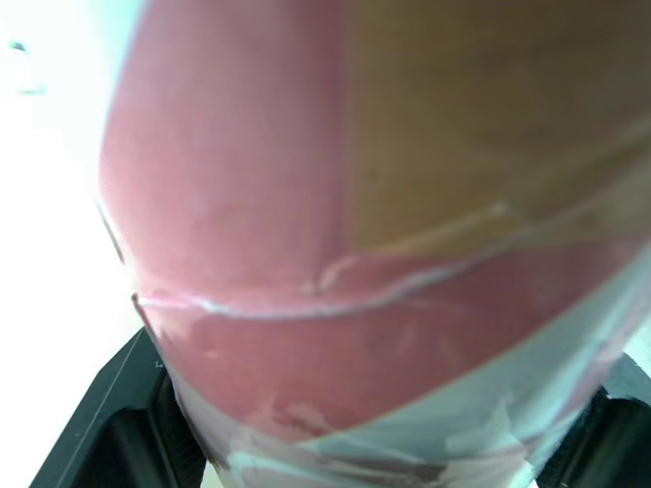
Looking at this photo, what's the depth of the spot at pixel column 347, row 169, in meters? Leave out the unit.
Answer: 0.041
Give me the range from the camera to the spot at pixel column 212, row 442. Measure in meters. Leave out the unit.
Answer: 0.061
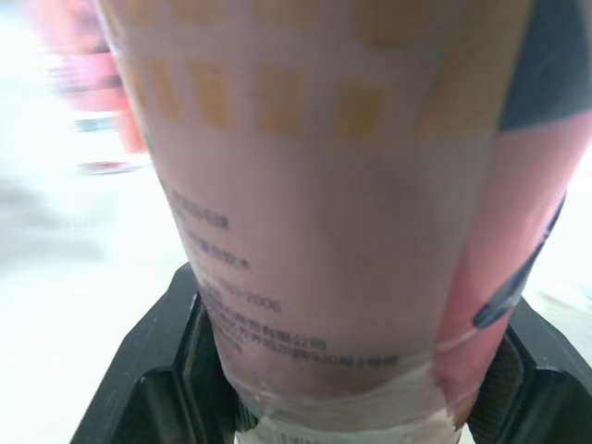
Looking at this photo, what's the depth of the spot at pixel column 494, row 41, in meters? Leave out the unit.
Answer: 0.038
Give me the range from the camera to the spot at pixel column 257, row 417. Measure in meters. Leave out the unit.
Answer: 0.062
